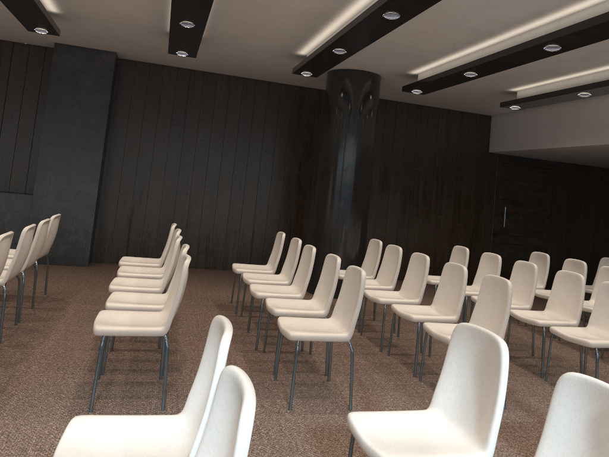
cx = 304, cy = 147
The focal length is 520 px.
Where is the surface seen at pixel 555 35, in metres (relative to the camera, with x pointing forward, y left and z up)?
(4.48, -2.16, 0.97)

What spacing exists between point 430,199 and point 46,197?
6.27 meters

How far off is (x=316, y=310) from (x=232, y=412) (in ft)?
9.22

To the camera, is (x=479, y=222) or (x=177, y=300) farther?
(x=479, y=222)

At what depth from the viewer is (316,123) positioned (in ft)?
29.3

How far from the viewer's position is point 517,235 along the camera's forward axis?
9899 millimetres

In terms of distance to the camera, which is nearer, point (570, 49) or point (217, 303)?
point (570, 49)

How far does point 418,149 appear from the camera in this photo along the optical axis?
9409 mm

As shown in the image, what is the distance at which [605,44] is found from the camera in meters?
5.19

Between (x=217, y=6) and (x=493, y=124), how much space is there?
6.39 metres

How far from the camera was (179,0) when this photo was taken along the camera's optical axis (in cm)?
448

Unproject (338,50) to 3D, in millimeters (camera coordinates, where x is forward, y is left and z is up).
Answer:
(5519, -362, 1027)

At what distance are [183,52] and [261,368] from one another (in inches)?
151

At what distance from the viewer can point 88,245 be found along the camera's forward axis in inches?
295

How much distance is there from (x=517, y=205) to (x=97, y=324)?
8.62 metres

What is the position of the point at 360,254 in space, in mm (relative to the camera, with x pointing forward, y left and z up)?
(7222, -779, -1482)

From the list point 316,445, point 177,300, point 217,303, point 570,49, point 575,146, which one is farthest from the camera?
point 575,146

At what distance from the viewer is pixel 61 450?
176cm

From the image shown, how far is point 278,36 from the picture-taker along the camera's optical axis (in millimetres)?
6074

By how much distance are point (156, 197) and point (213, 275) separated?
1.53m

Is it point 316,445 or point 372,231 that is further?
point 372,231

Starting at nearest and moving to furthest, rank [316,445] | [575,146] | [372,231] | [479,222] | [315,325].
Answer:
[316,445], [315,325], [575,146], [372,231], [479,222]

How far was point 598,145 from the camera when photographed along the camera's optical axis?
7403 millimetres
